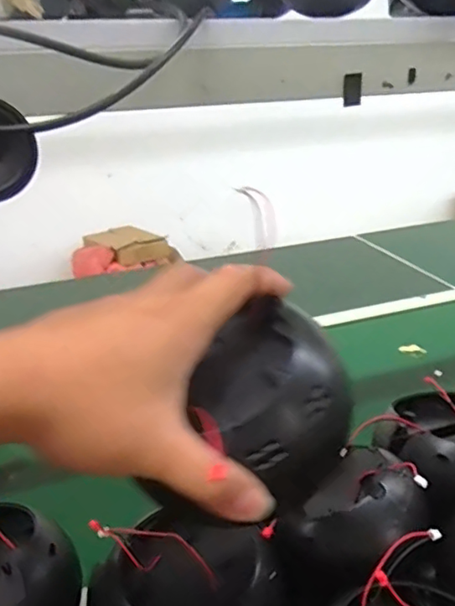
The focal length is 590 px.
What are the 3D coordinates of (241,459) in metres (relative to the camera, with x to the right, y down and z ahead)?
(0.007, 0.072, 0.267)

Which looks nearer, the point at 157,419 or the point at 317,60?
the point at 157,419

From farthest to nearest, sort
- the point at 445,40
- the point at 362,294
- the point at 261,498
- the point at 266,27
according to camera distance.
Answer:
the point at 362,294 → the point at 445,40 → the point at 266,27 → the point at 261,498

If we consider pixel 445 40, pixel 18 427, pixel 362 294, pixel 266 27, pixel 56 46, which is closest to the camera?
pixel 18 427

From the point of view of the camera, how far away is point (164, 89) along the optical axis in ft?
1.379

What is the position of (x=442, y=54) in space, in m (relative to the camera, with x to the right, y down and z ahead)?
(0.177, -0.203, 0.490)

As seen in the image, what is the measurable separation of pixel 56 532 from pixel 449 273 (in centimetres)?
148.7

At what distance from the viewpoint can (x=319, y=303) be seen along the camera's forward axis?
1518mm

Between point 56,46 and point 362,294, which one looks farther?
point 362,294

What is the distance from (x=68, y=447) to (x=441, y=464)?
1.172ft

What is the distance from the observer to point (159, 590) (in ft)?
1.310

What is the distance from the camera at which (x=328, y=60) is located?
45.2 cm

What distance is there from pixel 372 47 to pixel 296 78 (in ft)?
0.221

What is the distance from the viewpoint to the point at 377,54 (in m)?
0.466

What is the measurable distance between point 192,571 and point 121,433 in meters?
0.204

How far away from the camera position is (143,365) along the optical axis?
26.1 cm

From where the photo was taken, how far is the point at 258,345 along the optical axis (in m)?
0.324

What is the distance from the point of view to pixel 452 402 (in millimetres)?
580

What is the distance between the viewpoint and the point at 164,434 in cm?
25.0

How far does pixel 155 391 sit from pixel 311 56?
307 millimetres

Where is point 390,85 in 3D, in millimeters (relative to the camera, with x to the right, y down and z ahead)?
(132, -177, 485)

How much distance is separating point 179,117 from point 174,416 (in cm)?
255.5

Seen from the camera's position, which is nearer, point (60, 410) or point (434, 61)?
point (60, 410)
